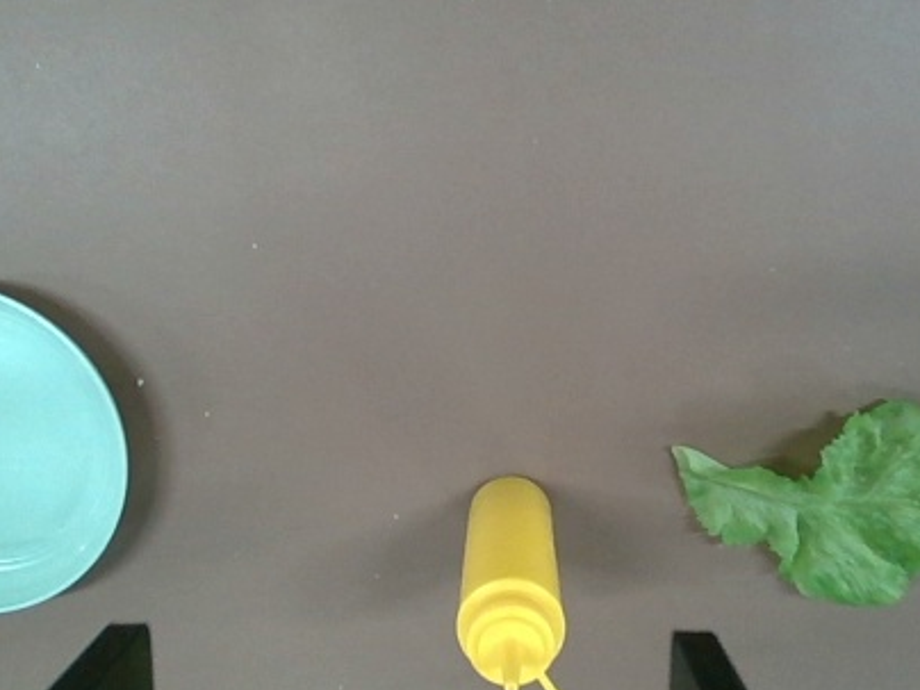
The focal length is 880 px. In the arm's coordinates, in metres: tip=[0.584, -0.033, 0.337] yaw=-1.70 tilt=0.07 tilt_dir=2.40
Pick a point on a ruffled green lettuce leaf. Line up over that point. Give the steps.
Ruffled green lettuce leaf: at (839, 511)
Spot straight below the gripper: (474, 332)
Offset right in the picture ≈ 0.206 m
Offset up in the picture ≈ -0.101 m
Picture right, in the arm's axes = (cos(yaw), sin(yaw)) = (cos(-1.70), sin(-1.70)) = (-0.129, -0.992)
Picture up, in the arm's axes = (-sin(yaw), cos(yaw)) = (0.992, -0.129)
Move = offset right × picture right + offset up × picture up = 0.206 × (-0.129, -0.992) + (-0.101) × (0.992, -0.129) = (-0.127, -0.191) m
New position = tip + move = (0.584, -0.033) + (-0.127, -0.191) = (0.457, -0.224) m
Length of the move = √((-0.127)² + (-0.191)²) = 0.229 m
Lined up already (within 0.02 m)? 0.229 ≥ 0.02, so no
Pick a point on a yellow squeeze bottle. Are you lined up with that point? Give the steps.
Yellow squeeze bottle: at (511, 597)
Spot straight below the gripper: (474, 332)
Offset right in the picture ≈ 0.019 m
Offset up in the picture ≈ -0.089 m
Picture right, in the arm's axes = (cos(yaw), sin(yaw)) = (cos(-1.70), sin(-1.70)) = (-0.129, -0.992)
Picture up, in the arm's axes = (-sin(yaw), cos(yaw)) = (0.992, -0.129)
Move = offset right × picture right + offset up × picture up = 0.019 × (-0.129, -0.992) + (-0.089) × (0.992, -0.129) = (-0.091, -0.007) m
New position = tip + move = (0.584, -0.033) + (-0.091, -0.007) = (0.493, -0.040) m
Length of the move = √((-0.091)² + (-0.007)²) = 0.091 m
Lined up (within 0.02 m)? 0.091 ≥ 0.02, so no
